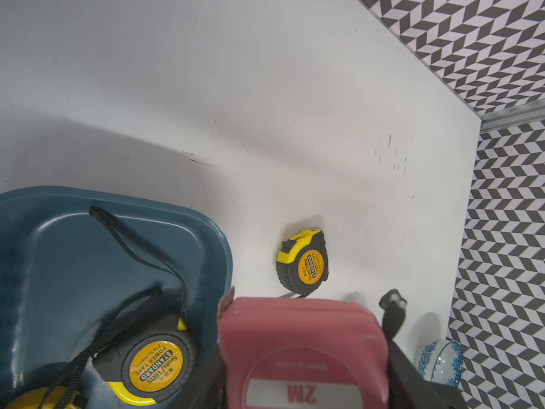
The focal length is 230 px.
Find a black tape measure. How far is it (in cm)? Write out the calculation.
Location: (303, 256)
Edges: (276, 267), (327, 259)
Span in pixels = √((327 - 276)² + (267 - 259)²) = 52 px
True span ≈ 7.2 cm
Depth = focal length · true span / span in pixels = 230 · 7.2 / 52 = 31.8 cm
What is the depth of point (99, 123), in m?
0.220
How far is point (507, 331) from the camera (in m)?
0.553
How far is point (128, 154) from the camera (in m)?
0.233
